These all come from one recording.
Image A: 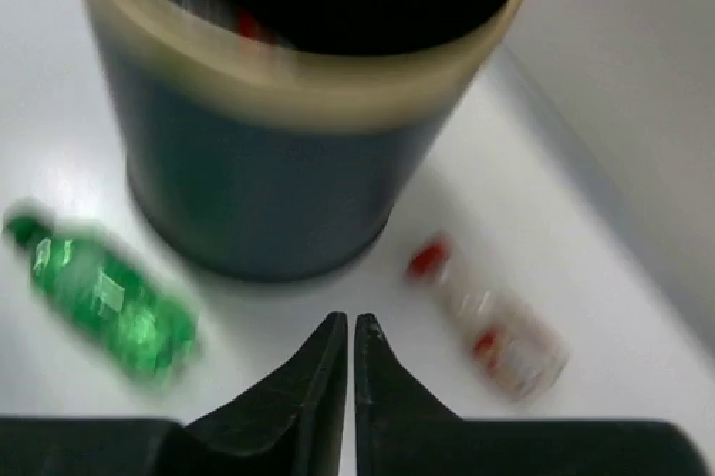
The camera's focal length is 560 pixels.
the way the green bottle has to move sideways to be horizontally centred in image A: right.
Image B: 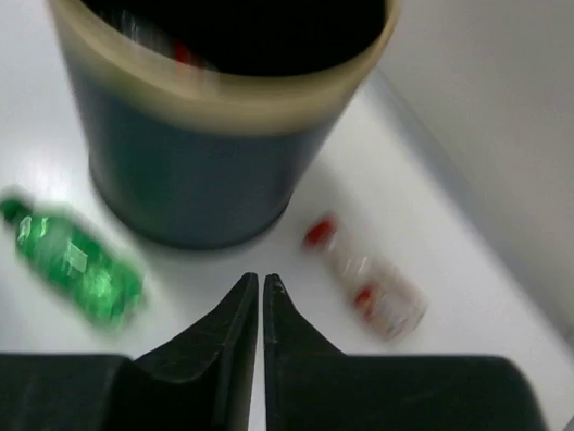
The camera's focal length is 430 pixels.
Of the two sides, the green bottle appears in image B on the left.
